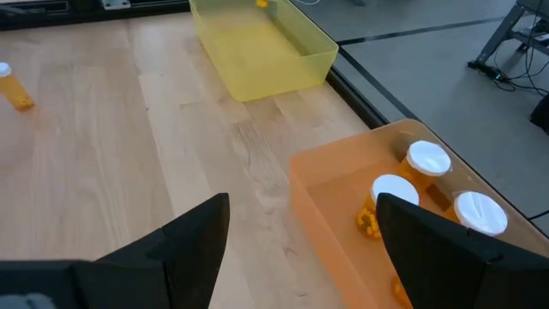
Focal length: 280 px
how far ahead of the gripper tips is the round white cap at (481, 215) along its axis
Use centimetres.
Around 12.7 centimetres.

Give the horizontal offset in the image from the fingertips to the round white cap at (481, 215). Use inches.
7.2 inches to the right.

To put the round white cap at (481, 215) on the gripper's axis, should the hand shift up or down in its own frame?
Down.

